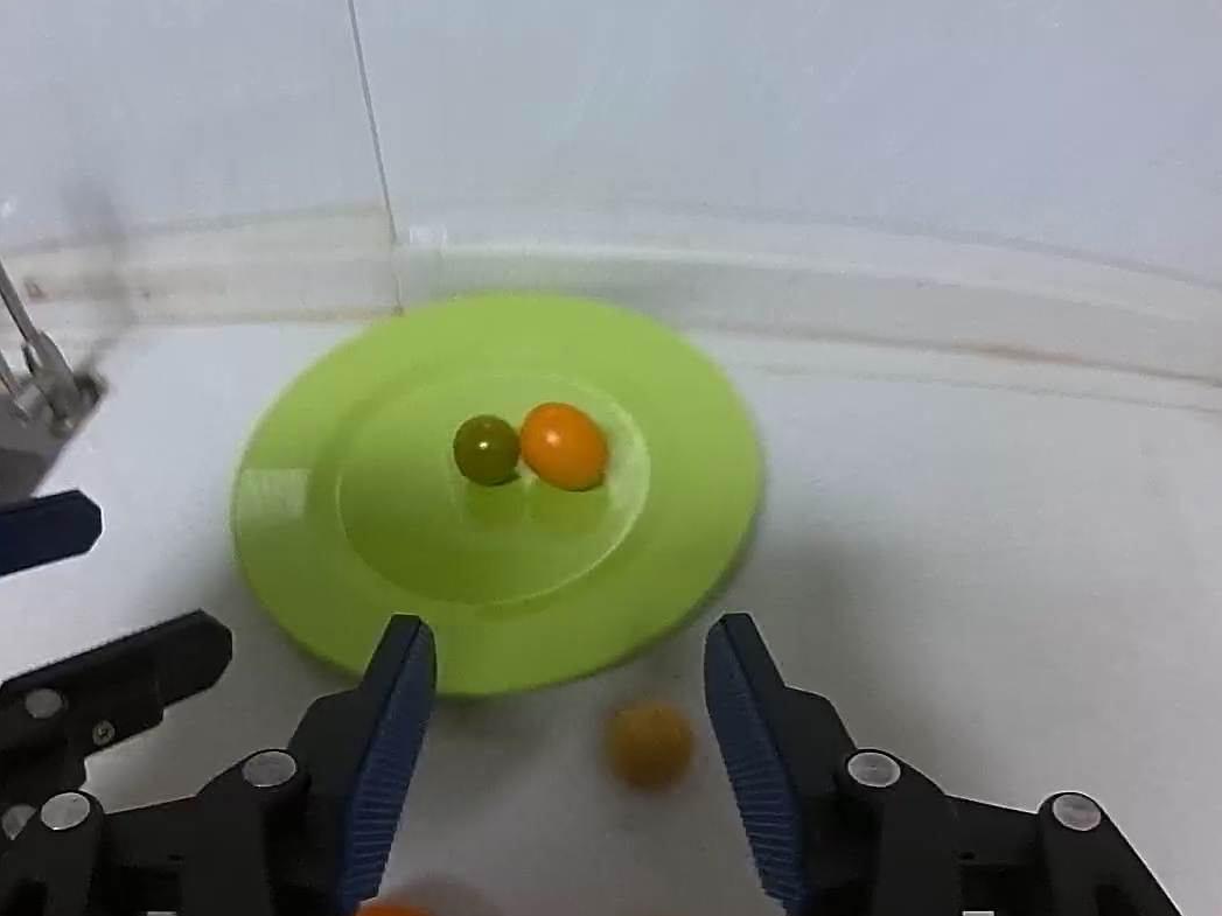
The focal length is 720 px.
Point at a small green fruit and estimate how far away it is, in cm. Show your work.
Position in the image: (487, 450)
Endpoints: (486, 414), (486, 487)
Size in the image = 487 - 414 = 73 px
Real size ≈ 2.8 cm
Depth = focal length × real size / size in the image = 720 × 2.8 / 73 = 27.6 cm
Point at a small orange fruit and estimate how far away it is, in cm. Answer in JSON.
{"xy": [563, 445], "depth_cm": 24.8}
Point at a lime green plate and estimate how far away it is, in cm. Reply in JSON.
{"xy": [292, 524], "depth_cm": 25.7}
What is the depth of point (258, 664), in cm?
23.4
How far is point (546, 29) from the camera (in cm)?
29.9
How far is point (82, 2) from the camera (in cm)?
29.4
